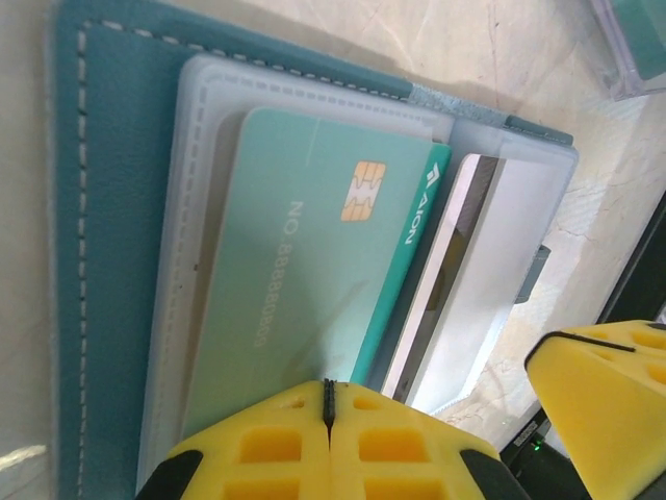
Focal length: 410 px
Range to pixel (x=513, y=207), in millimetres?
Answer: Around 105 mm
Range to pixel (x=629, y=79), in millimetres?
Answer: Around 156 mm
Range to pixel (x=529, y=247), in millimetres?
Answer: Around 123 mm
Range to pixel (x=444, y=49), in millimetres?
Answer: Around 86 mm
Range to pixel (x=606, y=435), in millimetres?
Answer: Around 98 mm
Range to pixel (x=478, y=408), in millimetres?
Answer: Around 246 mm
